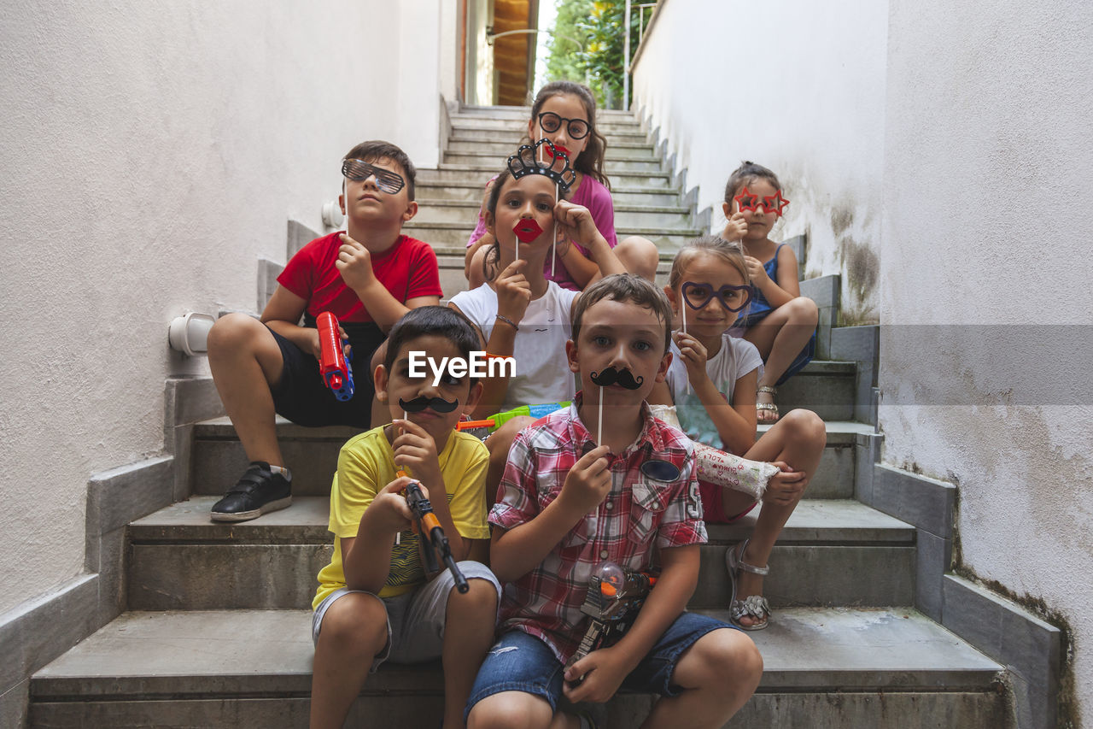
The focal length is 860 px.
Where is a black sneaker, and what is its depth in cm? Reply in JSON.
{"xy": [254, 495], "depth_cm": 152.8}
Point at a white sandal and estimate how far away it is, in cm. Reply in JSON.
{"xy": [753, 600], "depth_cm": 146.3}
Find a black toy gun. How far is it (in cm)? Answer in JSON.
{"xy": [610, 607], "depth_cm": 118.2}
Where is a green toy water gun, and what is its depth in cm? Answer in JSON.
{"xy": [511, 415], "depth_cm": 148.5}
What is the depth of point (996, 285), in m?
1.363
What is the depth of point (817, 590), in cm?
153.9
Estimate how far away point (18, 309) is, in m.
1.219
